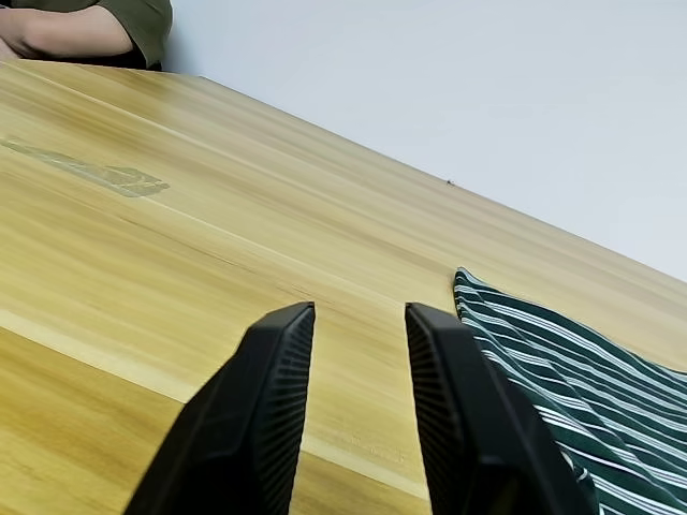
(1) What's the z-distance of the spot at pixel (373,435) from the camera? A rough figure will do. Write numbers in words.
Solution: seventeen centimetres
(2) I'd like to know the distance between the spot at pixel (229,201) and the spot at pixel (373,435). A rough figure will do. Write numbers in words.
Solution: twenty-five centimetres
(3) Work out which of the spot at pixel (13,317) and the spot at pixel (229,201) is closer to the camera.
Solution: the spot at pixel (13,317)
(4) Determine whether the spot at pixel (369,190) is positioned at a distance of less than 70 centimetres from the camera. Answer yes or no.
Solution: yes
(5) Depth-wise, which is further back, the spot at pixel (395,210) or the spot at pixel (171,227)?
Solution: the spot at pixel (395,210)
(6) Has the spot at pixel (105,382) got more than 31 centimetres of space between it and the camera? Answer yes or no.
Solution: no
